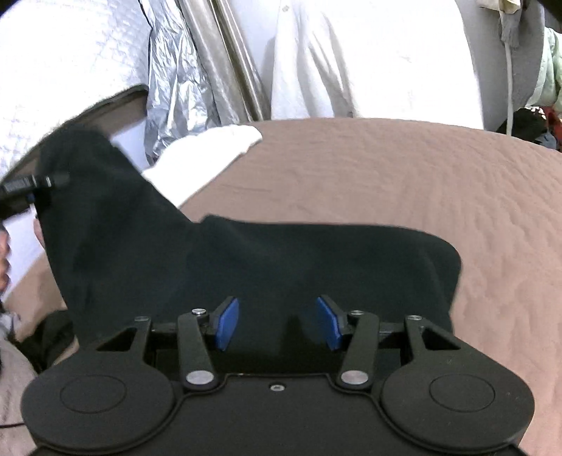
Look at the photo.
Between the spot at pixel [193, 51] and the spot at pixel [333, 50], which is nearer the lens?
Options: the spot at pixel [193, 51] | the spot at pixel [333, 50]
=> the spot at pixel [333, 50]
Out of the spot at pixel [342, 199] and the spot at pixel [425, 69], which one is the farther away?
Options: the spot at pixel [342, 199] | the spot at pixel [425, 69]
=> the spot at pixel [425, 69]
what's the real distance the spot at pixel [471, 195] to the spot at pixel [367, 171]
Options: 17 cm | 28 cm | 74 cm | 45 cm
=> 17 cm
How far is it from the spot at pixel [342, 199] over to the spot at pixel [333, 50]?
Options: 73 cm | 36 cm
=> 73 cm
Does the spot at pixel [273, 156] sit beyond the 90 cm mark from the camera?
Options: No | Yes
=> No
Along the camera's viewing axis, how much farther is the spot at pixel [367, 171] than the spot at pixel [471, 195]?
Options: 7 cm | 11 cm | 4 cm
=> 11 cm
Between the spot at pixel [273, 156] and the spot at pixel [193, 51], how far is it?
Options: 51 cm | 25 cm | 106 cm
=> 106 cm
